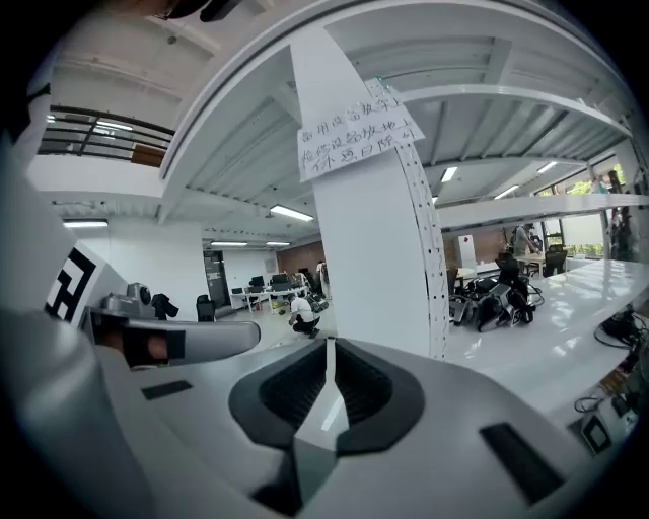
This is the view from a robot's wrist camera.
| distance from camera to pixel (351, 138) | 0.294 m |
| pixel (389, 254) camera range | 0.298 m |
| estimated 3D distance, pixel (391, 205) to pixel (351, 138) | 0.188 m |
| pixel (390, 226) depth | 0.293 m |
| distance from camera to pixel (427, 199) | 0.327 m |
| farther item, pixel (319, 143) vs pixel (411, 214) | pixel (319, 143) |
